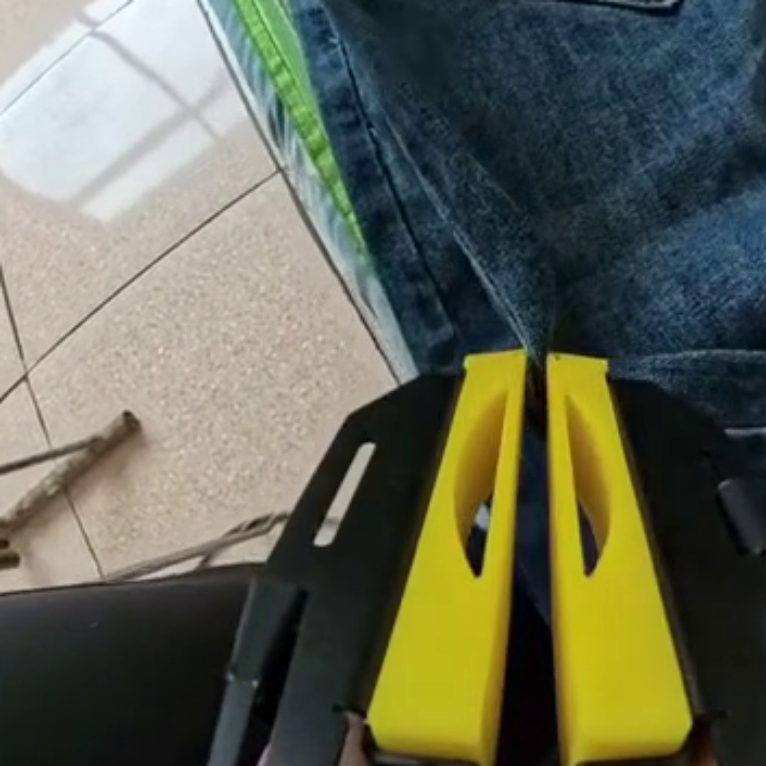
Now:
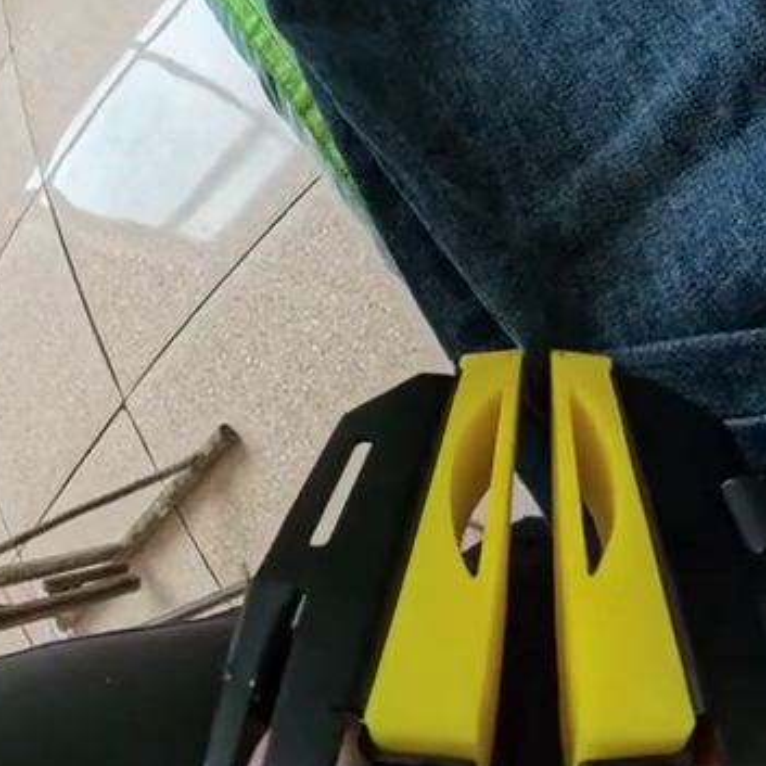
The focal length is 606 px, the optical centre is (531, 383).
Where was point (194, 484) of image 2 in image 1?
[87, 467]
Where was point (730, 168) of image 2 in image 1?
[715, 224]
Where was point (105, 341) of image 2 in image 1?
[15, 311]
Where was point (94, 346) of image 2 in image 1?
[3, 313]
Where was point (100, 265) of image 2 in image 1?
[22, 234]
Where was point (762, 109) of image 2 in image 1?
[739, 188]
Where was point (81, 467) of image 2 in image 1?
out of view
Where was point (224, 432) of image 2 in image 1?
[126, 419]
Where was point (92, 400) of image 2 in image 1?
out of view
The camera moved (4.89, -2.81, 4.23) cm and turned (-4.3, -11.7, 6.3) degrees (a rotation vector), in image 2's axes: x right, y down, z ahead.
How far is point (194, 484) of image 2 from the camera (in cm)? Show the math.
Same point in image 1: (87, 467)
Lens distortion: too large to triangulate
Depth by eye ≈ 94.9 cm
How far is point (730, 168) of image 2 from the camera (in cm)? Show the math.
Same point in image 1: (715, 224)
Lens distortion: too large to triangulate
Depth by eye ≈ 18.8 cm
